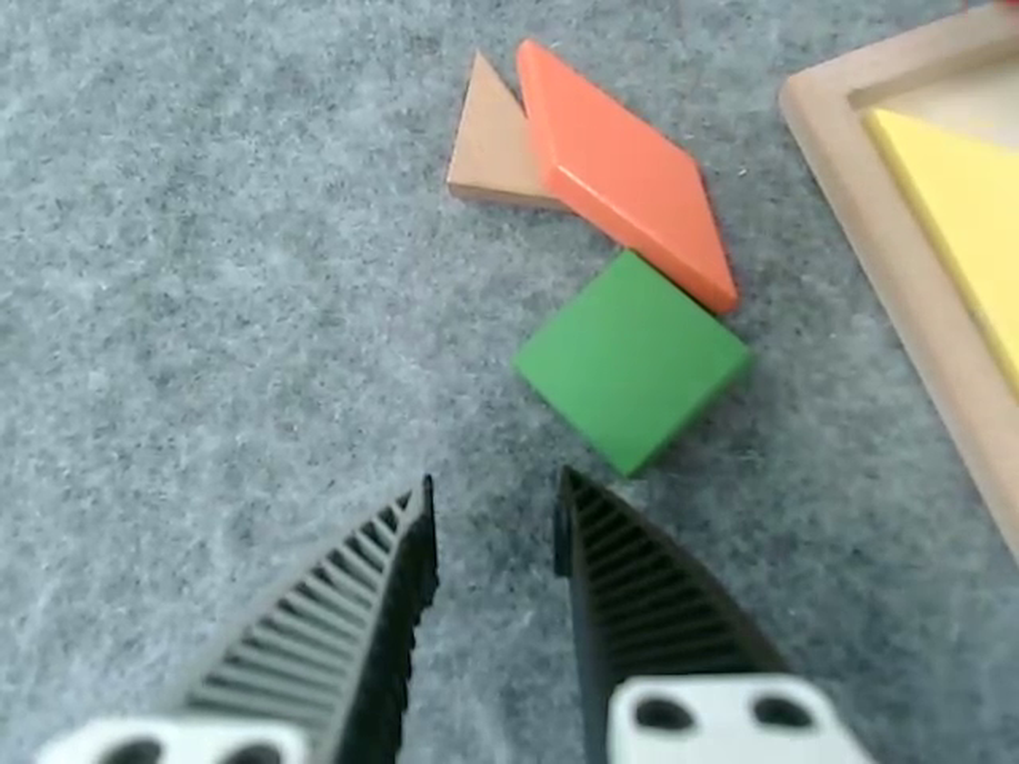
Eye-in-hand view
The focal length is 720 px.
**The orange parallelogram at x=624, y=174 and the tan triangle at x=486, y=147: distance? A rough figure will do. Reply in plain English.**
Straight-line distance, the orange parallelogram to the tan triangle: 32 millimetres.

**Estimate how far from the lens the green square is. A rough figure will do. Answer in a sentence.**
From the viewpoint of this photo, the green square is 138 millimetres away.

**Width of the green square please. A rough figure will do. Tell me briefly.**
The width of the green square is 34 millimetres.

